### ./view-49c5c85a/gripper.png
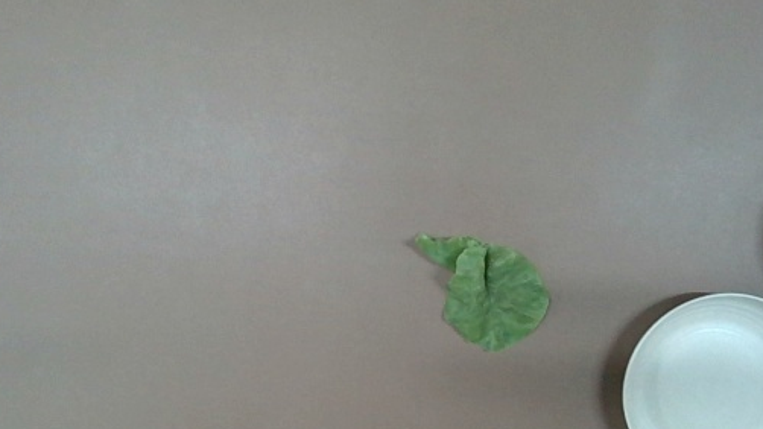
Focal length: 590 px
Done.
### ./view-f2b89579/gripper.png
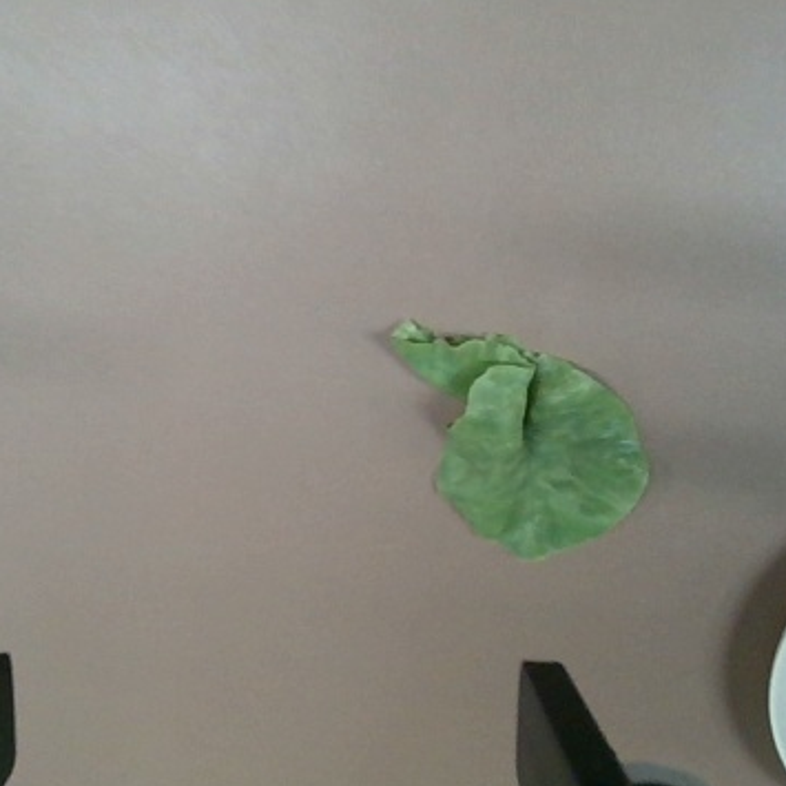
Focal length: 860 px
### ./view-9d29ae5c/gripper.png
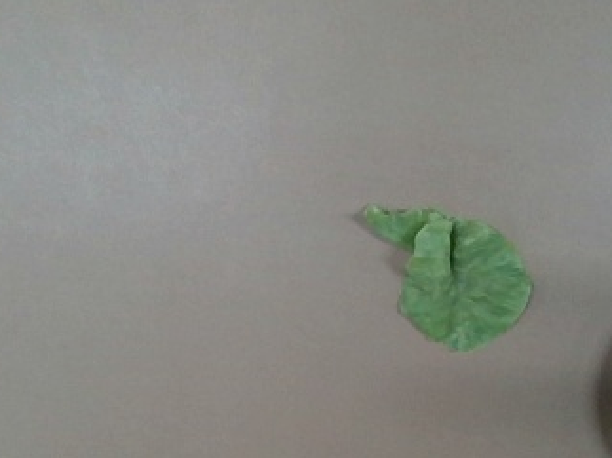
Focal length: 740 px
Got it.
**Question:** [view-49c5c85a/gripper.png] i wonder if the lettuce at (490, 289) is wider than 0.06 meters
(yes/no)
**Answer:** yes

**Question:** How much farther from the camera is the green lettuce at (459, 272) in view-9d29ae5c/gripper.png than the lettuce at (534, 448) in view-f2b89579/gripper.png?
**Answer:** 0.157 meters

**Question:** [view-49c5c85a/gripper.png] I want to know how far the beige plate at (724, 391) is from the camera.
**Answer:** 0.600 meters

